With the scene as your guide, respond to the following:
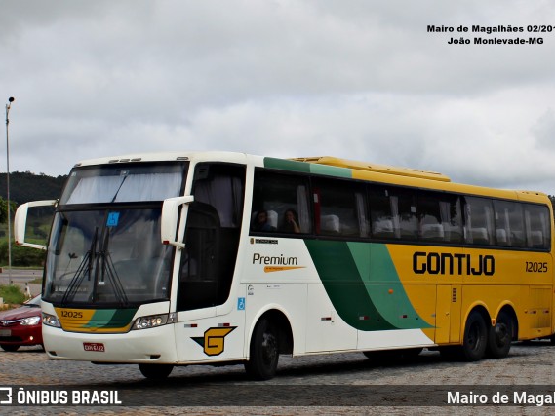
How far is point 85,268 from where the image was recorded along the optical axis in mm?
15865

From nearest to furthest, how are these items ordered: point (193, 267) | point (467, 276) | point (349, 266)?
1. point (193, 267)
2. point (349, 266)
3. point (467, 276)

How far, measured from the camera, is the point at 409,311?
21.1 m

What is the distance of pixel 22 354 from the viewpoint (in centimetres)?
2457

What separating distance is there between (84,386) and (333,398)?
13.4 ft

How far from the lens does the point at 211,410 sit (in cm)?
1310

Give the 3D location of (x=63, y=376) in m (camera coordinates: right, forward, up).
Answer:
(-3.58, 18.45, -2.83)

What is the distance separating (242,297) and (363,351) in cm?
388

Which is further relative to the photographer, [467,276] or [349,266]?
[467,276]

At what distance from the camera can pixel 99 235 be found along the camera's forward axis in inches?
629

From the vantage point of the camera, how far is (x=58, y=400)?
14.3 meters

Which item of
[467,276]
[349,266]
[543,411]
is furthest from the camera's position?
[467,276]

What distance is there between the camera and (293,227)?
1801 centimetres

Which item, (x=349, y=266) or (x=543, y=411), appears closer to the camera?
(x=543, y=411)

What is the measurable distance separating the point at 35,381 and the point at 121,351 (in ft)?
8.37

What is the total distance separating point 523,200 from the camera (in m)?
25.7

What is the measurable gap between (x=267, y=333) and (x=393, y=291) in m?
4.04

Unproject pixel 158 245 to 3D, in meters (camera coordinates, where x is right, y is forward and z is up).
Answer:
(-1.69, 15.60, -0.53)

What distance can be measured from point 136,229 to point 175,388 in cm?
248

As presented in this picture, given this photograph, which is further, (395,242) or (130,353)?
(395,242)

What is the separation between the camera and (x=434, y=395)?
15273 millimetres

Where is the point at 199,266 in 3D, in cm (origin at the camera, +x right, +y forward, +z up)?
(-114, 1607, -85)

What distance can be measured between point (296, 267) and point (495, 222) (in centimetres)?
786
